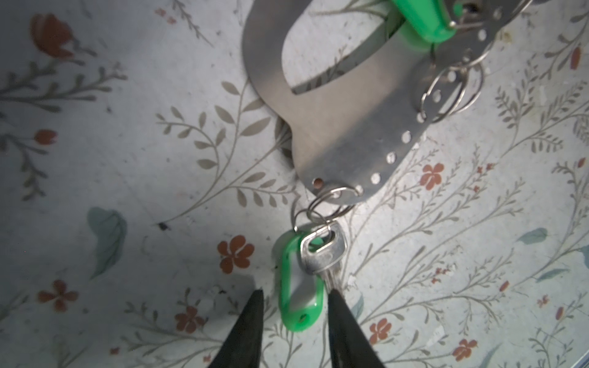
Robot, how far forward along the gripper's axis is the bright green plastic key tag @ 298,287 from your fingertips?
7mm

